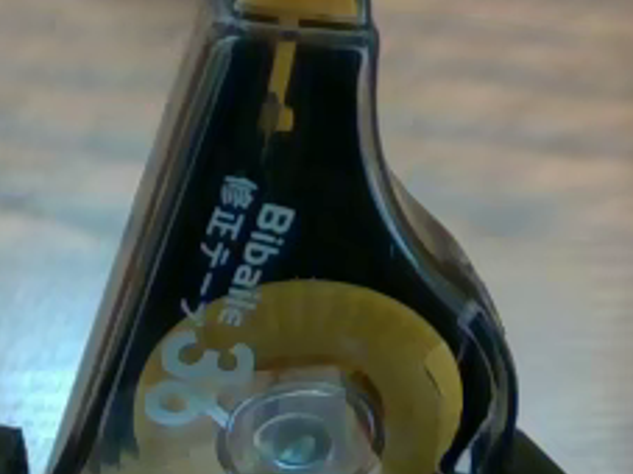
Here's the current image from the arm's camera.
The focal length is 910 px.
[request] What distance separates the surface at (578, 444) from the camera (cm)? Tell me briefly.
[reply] Maybe 23.9 cm.
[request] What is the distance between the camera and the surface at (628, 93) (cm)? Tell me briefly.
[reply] Estimated at 21.9 cm.
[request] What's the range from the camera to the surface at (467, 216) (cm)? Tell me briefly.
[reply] Looks like 22.1 cm.
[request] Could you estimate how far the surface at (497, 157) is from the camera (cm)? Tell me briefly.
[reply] Maybe 21.8 cm.
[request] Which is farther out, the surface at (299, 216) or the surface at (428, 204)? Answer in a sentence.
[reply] The surface at (428, 204), it's more distant.
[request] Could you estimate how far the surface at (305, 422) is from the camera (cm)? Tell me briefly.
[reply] 7.9 cm.
